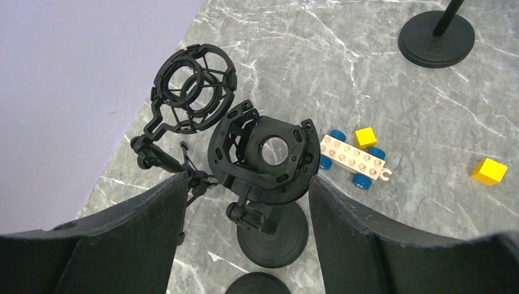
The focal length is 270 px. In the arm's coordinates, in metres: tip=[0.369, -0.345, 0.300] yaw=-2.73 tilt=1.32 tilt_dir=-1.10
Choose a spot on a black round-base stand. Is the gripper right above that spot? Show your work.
Black round-base stand: at (273, 250)
Where the gripper would land: (296, 233)
Offset right in the image ≈ -0.035 m
Offset up in the image ≈ -0.024 m
Image right, in the arm's axes = (cos(yaw), sin(yaw)) = (cos(-2.73), sin(-2.73)) = (-0.916, -0.400)
Image up, in the arm's axes = (-sin(yaw), cos(yaw)) = (0.400, -0.916)
Move = offset right × image right + offset up × image up = -0.035 × (-0.916, -0.400) + (-0.024) × (0.400, -0.916) = (0.022, 0.036) m
Goal = tip + move = (0.369, -0.345) + (0.022, 0.036) = (0.391, -0.309) m
Distance to move = √(0.022² + 0.036²) = 0.042 m
Lined up (within 0.02 m)? 0.042 ≥ 0.02, so no
